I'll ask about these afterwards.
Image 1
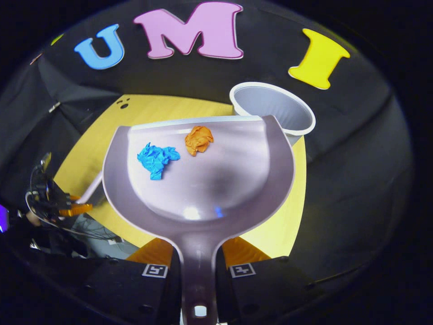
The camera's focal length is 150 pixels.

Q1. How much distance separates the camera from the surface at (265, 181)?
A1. The scene depth at the surface at (265, 181) is 6.1 inches.

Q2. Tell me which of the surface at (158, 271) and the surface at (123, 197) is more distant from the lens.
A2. Comparing how far the surface at (158, 271) and the surface at (123, 197) are from the camera, the farther is the surface at (123, 197).

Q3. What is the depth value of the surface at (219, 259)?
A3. The distance between the lens and the surface at (219, 259) is 3.2 inches.

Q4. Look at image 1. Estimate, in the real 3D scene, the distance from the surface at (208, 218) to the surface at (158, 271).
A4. The surface at (158, 271) lies at a distance from the surface at (208, 218) of about 3.4 inches.

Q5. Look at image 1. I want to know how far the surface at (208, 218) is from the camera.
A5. Looking through the camera, the surface at (208, 218) is about 5.4 inches away.

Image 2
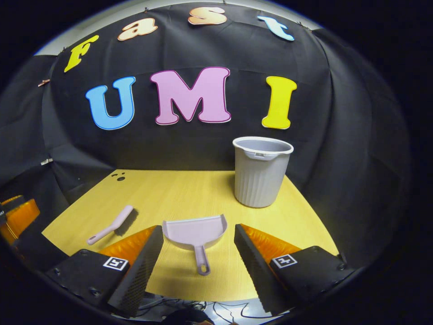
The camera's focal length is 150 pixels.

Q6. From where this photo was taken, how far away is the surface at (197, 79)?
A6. The distance from the camera to the surface at (197, 79) is 17.2 inches.

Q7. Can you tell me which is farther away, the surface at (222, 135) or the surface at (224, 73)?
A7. Of the surface at (222, 135) and the surface at (224, 73), the more distant from the viewpoint is the surface at (222, 135).

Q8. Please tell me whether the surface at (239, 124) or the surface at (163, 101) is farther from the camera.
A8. Comparing the surface at (163, 101) and the surface at (239, 124), the more distant object is the surface at (239, 124).

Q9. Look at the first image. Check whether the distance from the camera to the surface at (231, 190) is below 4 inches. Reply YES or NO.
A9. NO

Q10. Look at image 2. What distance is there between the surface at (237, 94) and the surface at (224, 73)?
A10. From the surface at (237, 94) to the surface at (224, 73) it is 3.9 inches.

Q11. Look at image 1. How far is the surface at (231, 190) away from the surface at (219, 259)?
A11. The Euclidean distance from the surface at (231, 190) to the surface at (219, 259) measures 3.3 inches.

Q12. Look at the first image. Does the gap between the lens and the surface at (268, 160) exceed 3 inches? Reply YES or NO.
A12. YES

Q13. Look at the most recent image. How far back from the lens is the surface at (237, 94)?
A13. The distance from the camera to the surface at (237, 94) is 18.9 inches.

